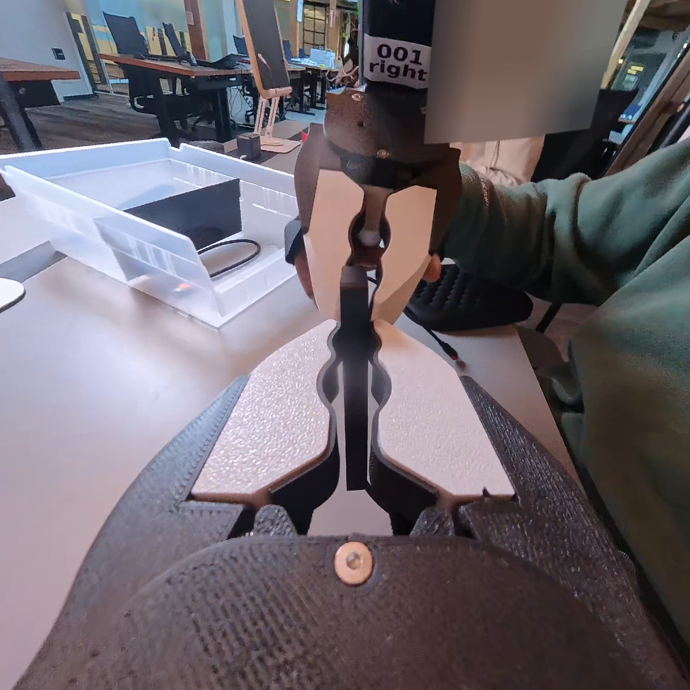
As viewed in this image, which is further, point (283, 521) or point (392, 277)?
point (392, 277)

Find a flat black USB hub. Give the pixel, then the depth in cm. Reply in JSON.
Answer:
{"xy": [355, 377], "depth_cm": 13.2}

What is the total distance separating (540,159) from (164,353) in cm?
113.7

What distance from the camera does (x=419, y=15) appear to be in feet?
0.453

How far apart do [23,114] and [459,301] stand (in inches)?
98.91

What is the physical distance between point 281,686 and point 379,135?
21.2 cm

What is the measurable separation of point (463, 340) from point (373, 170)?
0.235 meters

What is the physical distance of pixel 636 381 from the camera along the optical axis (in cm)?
23.7

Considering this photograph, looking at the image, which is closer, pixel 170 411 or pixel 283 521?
pixel 283 521

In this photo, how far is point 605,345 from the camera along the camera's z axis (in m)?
0.274

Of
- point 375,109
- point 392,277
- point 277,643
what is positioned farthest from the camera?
point 375,109

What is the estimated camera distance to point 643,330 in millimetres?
247

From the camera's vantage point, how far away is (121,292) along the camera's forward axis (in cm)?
36.2

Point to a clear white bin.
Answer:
(80, 197)

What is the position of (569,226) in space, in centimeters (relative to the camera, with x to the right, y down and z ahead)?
(24.7, -13.1, 34.2)

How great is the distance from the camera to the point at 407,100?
0.603 ft

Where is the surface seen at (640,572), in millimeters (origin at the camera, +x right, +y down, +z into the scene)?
(191, 147, 199)

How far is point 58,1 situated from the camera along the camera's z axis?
425.9 cm

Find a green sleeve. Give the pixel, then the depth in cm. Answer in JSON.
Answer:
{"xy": [591, 233], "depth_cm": 33.2}

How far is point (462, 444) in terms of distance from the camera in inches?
2.89
